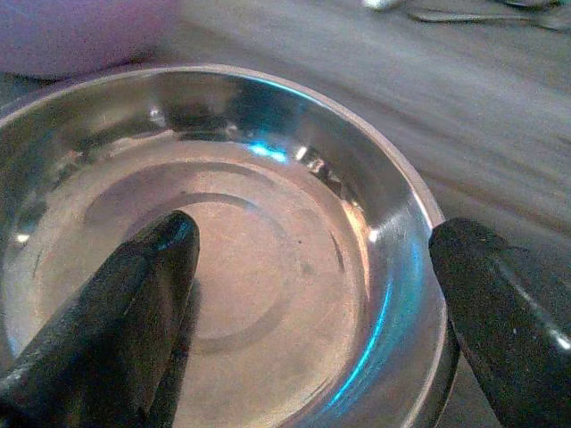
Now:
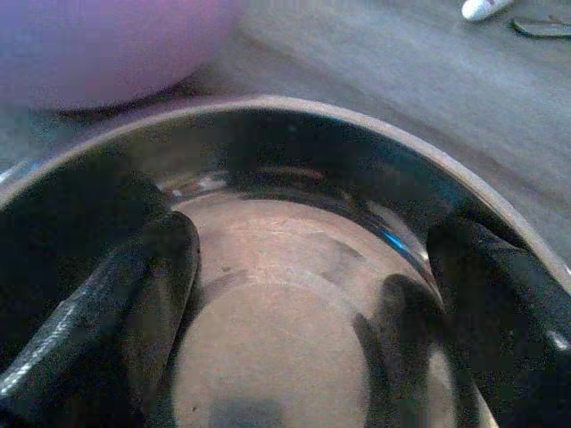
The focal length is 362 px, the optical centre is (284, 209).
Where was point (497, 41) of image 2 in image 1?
[396, 24]
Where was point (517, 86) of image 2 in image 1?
[410, 56]
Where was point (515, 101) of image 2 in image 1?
[408, 66]
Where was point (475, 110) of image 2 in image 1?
[377, 74]
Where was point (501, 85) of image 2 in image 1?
[398, 55]
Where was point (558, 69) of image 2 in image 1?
[442, 44]
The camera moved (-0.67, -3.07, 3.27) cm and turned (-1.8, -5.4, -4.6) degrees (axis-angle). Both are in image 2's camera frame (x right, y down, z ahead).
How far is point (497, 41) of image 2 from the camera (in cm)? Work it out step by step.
Same point in image 1: (396, 24)
Lens distortion: small
With the camera's turn undone = (396, 24) rotated by (1.8, 5.4, 4.6) degrees = (453, 14)
Shift in x = 453 - 497 = -44 px
Pixels from centre = 453 - 284 = 169 px
Depth = (focal length * move right - pixels from centre * move ahead) / shift = (362 * (-0.67) - 169 * 3.27) / (-44) = (-242.54 - 552.63) / (-44) = -795.17 / (-44) = 18.1 cm
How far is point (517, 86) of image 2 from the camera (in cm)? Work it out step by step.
Same point in image 1: (410, 56)
Lens distortion: small
With the camera's turn undone = (410, 56) rotated by (1.8, 5.4, 4.6) degrees = (465, 49)
Shift in x = 465 - 517 = -52 px
Pixels from centre = 465 - 284 = 181 px
Depth = (focal length * move right - pixels from centre * move ahead) / shift = (362 * (-0.67) - 181 * 3.27) / (-52) = (-242.54 - 591.87) / (-52) = -834.41 / (-52) = 16.0 cm
